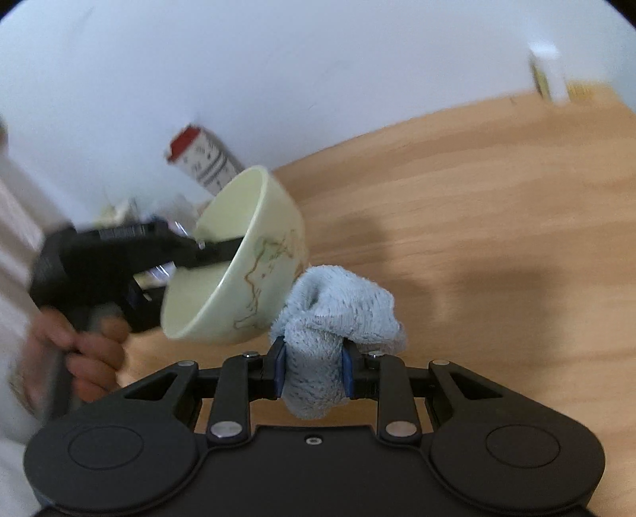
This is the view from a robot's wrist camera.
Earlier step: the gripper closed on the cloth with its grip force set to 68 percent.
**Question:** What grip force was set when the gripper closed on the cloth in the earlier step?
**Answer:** The grip force was set to 68 percent.

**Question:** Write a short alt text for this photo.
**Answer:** Two grippers holding a bowl and a cloth

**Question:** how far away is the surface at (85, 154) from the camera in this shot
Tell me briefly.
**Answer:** About 24.2 in from the camera.

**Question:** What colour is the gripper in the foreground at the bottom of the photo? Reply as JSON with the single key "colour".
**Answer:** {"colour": "black"}

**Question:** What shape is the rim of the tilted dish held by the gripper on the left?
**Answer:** The rim of the dish is round.

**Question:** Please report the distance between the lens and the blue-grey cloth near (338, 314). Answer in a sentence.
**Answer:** It's 4.4 in away.

